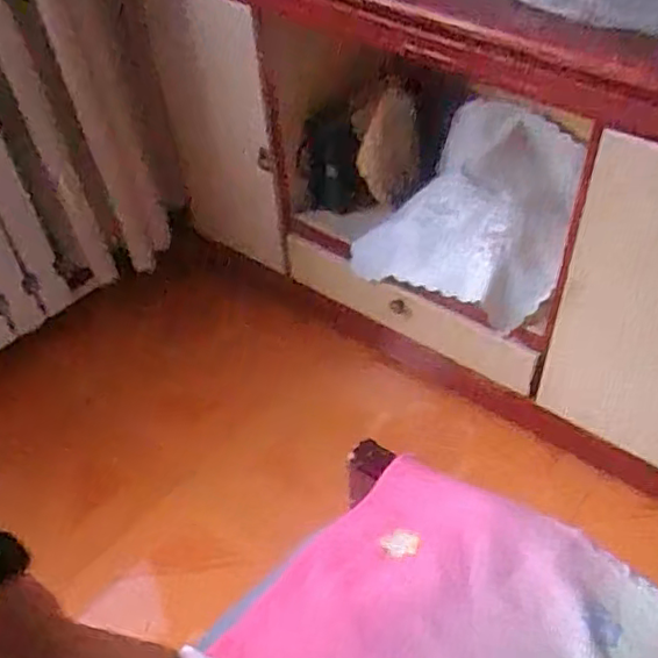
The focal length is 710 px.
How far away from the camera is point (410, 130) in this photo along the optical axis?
1275 mm

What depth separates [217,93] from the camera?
1.420 meters

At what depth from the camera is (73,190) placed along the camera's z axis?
143.9 centimetres

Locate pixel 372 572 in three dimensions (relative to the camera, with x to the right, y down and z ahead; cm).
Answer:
(3.8, 21.0, 57.7)

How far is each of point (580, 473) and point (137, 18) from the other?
114.5cm

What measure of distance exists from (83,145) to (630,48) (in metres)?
0.951

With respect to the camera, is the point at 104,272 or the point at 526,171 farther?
the point at 104,272

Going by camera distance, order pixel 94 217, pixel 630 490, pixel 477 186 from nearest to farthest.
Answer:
pixel 630 490
pixel 477 186
pixel 94 217

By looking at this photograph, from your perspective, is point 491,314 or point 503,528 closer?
point 503,528

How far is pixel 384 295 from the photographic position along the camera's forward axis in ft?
4.461

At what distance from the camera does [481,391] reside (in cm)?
132.0

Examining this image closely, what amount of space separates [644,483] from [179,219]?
42.50 inches

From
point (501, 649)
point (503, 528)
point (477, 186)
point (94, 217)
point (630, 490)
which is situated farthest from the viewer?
point (94, 217)

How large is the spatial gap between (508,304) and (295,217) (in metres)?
0.471

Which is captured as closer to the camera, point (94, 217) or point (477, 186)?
point (477, 186)

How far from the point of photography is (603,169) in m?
0.947

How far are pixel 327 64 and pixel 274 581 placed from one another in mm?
907

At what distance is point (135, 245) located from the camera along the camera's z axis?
1.585 m

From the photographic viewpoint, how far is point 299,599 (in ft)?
1.843

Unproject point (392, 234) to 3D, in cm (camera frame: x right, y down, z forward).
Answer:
(11.8, -15.9, 132.4)

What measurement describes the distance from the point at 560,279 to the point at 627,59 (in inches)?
12.68

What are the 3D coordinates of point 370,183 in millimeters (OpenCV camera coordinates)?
(85, -270, 1452)

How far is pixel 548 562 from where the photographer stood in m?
0.559
